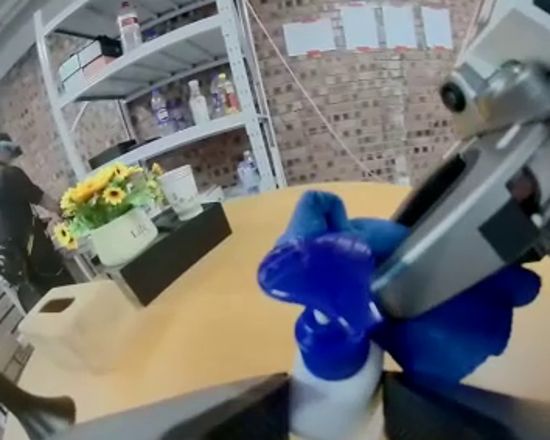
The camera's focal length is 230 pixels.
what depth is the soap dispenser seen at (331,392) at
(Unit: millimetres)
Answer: It's about 76 millimetres away.
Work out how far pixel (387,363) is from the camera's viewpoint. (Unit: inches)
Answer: 6.8 inches or so.
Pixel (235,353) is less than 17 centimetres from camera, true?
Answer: no
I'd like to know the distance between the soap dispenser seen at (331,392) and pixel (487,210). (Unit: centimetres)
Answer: 9.9 centimetres or so.
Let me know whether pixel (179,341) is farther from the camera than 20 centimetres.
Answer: yes
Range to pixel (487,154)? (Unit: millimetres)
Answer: Its depth is about 83 millimetres.
